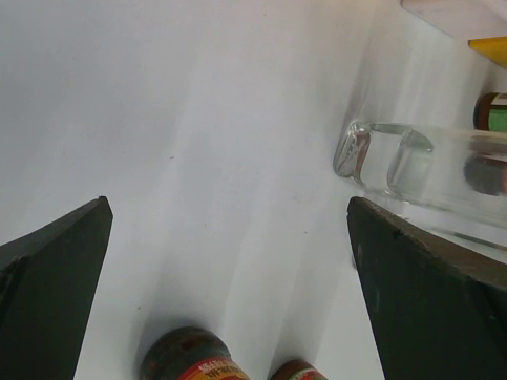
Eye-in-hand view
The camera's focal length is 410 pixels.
Where does the dark bottle seen at column 188, row 368 sit laterally compared with the fingertips in inches? left: 1.0
